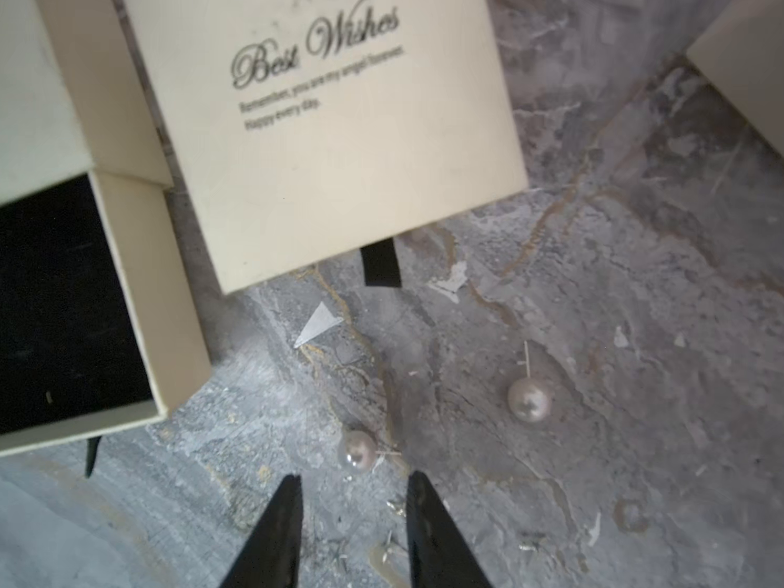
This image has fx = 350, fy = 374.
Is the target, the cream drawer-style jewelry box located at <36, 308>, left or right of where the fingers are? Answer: That's left.
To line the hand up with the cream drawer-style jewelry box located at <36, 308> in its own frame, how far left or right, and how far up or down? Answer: It's 10.2cm left and 3.5cm up in the gripper's frame.
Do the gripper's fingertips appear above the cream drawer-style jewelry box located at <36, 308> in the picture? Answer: No.
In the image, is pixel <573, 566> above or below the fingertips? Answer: In the image, pixel <573, 566> is below the fingertips.
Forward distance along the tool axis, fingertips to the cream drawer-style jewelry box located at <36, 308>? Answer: Around 3.4cm to go.
